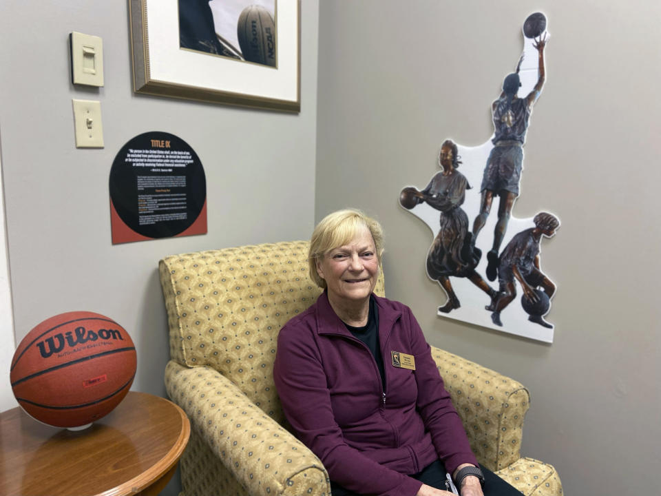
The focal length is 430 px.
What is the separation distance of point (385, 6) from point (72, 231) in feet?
4.92

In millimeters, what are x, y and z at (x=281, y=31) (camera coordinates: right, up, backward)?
(-211, 930, -1854)

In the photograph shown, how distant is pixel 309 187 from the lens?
215 centimetres

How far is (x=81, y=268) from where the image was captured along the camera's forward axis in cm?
142

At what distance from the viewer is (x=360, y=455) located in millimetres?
1184

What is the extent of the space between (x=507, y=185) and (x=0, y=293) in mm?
1690

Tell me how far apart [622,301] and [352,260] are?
893mm

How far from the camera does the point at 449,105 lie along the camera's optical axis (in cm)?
170

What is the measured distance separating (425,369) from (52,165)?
135 centimetres

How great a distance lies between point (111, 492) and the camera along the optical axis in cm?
90

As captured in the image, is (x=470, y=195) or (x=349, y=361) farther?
(x=470, y=195)

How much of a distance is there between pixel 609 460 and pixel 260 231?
5.15 feet

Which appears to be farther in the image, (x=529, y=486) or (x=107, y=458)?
(x=529, y=486)

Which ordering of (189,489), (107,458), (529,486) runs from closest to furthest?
1. (107,458)
2. (529,486)
3. (189,489)

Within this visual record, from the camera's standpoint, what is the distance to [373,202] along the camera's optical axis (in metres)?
1.98

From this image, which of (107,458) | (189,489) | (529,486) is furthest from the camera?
(189,489)

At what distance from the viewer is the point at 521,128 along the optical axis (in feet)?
5.03

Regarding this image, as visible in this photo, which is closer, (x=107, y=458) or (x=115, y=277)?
(x=107, y=458)

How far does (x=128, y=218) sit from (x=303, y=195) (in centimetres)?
86

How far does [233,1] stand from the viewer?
1.68 m

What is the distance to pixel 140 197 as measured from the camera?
4.96ft

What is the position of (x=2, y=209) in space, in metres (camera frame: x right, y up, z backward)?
(-0.94, 0.11, -1.24)

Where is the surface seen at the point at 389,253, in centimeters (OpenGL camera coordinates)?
(27, -3, -198)
